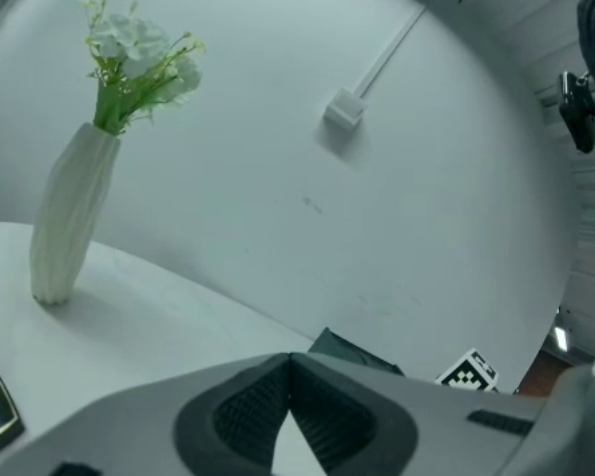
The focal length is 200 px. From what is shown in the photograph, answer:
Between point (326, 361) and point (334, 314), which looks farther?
point (334, 314)

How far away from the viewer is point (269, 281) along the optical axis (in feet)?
1.660

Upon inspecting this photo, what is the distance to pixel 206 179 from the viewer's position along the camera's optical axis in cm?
47.0

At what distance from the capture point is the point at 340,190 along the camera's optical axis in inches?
20.49

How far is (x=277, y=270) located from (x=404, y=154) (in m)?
0.494

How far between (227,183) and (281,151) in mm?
156

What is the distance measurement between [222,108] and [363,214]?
46.4 cm

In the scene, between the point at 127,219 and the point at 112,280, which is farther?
the point at 127,219

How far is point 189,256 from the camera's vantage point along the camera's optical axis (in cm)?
47.1

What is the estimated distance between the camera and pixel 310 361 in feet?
0.300

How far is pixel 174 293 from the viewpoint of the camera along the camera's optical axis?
0.349 meters

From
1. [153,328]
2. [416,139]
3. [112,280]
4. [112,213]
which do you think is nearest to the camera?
[153,328]

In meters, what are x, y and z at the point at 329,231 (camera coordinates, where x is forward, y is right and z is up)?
(0.522, 0.083, 0.016)

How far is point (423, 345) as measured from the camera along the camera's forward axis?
0.595m

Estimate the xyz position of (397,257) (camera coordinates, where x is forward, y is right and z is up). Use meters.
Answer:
(0.555, 0.292, -0.053)

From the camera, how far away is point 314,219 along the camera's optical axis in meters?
0.515

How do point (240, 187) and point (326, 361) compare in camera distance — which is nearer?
point (326, 361)

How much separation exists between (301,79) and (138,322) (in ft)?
2.174

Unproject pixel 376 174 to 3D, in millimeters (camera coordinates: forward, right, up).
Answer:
(532, 217, 177)

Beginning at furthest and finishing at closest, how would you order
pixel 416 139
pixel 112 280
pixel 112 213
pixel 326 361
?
pixel 416 139, pixel 112 213, pixel 112 280, pixel 326 361

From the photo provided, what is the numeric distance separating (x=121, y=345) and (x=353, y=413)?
0.875ft

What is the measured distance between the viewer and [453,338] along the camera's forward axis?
24.35 inches

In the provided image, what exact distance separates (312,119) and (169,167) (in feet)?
1.282
